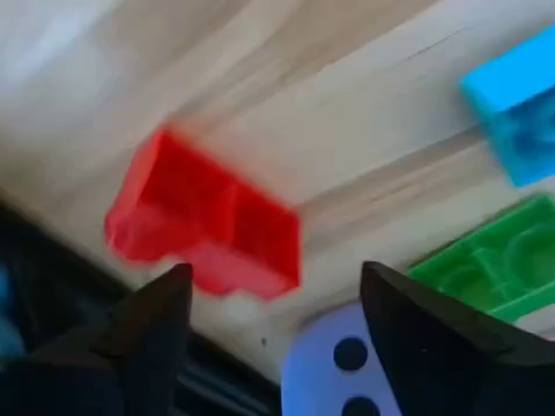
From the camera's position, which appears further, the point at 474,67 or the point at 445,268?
the point at 445,268

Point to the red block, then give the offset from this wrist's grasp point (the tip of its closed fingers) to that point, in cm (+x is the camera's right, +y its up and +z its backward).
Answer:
[208,231], offset (-2.0, 1.3, 0.5)

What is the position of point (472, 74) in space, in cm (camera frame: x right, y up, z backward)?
(5.3, 3.7, -10.8)

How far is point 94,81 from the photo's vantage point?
0.105 metres

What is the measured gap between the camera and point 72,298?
0.145 m

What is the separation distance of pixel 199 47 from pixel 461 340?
0.301 ft

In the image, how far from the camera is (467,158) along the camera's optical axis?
5.27 inches

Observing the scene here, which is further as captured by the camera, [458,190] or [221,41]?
[458,190]

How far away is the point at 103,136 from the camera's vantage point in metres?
0.118

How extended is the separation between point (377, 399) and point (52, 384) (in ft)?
0.478

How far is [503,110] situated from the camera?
95 mm

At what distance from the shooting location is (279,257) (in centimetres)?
12.3

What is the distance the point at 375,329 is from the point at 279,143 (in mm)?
64

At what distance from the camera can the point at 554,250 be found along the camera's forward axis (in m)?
0.138

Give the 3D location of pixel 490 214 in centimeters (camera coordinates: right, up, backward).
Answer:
(8.4, -0.3, -15.5)

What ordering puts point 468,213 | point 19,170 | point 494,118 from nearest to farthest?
point 494,118 → point 19,170 → point 468,213

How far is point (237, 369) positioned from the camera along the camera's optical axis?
0.238 metres

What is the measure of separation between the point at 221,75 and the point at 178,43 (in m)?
0.014
